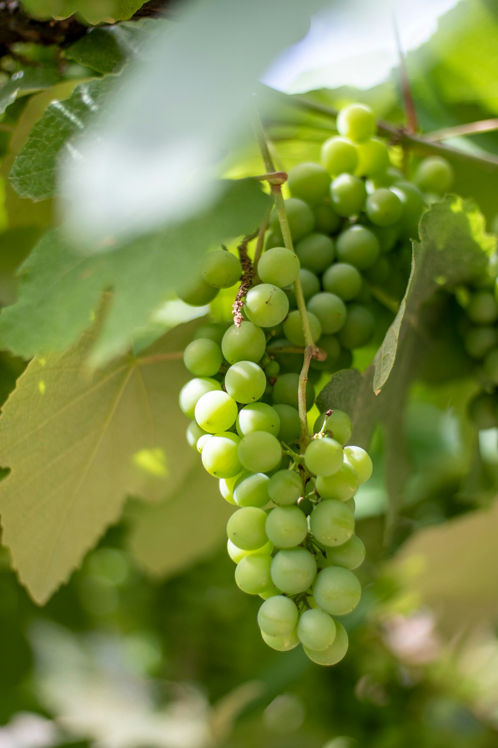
Give your best guess for how wide the green grape at [293, 570] is.
Answer:
15 millimetres.
